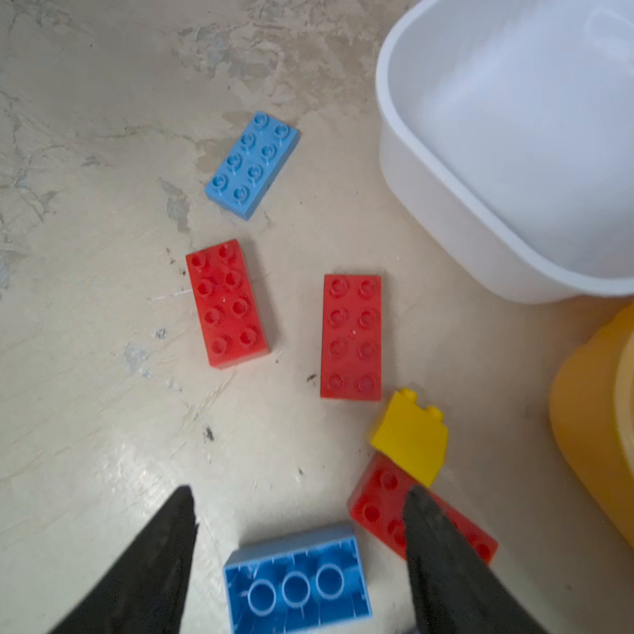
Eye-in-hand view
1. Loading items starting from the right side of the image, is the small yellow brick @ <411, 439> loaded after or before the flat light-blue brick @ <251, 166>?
Before
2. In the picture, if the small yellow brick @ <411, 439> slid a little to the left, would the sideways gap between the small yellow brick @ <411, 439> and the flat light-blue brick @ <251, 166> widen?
No
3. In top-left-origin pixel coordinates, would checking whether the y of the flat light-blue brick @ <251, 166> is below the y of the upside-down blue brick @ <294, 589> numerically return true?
Yes
